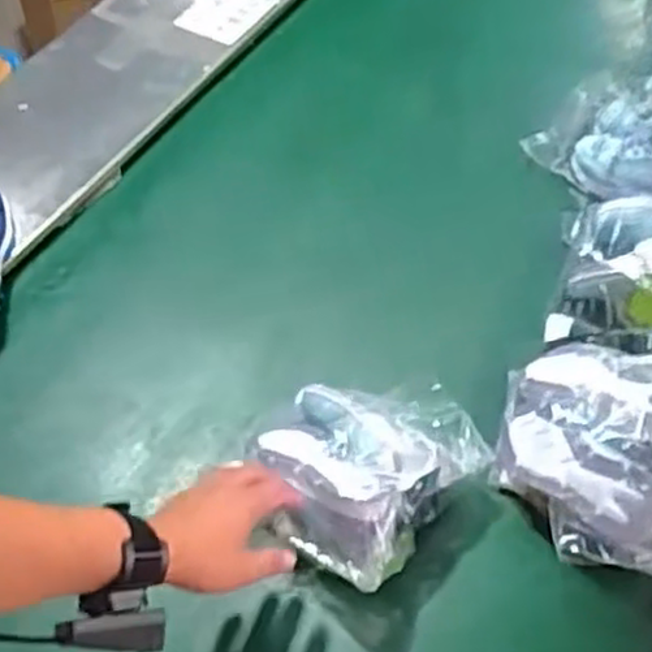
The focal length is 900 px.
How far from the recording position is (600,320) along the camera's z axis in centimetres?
97.9

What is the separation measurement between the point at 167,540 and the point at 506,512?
0.387m

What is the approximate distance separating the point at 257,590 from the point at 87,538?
299mm

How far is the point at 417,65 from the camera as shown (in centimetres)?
136.8

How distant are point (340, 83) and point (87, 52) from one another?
1.177 ft

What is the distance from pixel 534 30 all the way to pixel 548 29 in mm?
20

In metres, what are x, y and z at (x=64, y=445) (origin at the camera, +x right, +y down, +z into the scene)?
(-0.275, 0.125, 0.921)

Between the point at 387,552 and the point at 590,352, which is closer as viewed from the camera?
the point at 387,552

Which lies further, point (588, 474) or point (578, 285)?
point (578, 285)

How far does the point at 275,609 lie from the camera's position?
800mm

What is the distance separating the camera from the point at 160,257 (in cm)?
111.1

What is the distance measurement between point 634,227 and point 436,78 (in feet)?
1.444

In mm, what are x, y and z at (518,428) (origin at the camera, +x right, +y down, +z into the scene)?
(182, 100, 881)

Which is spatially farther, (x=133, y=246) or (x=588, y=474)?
(x=133, y=246)

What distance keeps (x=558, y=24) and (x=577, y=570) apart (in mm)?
887

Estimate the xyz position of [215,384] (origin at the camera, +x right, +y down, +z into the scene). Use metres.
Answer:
(-0.124, 0.065, 0.999)

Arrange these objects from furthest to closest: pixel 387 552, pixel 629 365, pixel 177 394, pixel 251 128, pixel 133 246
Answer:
pixel 251 128 > pixel 133 246 > pixel 177 394 > pixel 629 365 > pixel 387 552

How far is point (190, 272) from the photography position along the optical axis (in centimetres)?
110.0

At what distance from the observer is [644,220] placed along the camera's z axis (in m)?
1.025

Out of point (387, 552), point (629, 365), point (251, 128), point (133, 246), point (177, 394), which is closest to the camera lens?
point (387, 552)

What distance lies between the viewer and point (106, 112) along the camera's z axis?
1.209 meters

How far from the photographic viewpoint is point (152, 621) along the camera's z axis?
1.960ft

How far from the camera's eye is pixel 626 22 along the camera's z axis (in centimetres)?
140.6
